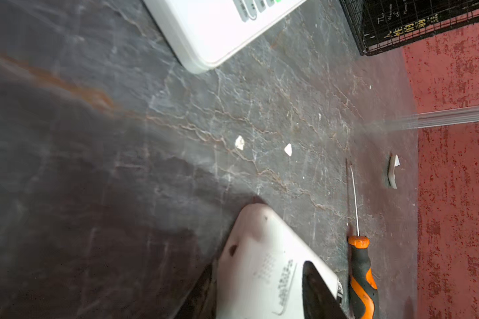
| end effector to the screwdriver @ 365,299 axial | 6.6 cm |
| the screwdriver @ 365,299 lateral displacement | 10.2 cm right |
